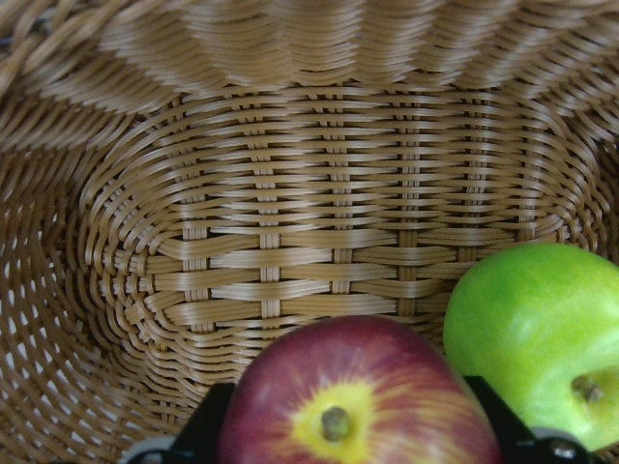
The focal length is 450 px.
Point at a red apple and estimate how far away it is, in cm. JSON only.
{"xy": [351, 389], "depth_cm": 11.8}
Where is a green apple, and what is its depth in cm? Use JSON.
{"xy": [532, 318], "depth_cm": 17.0}
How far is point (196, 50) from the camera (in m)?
0.155
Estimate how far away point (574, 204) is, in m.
0.223
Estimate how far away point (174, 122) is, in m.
0.189
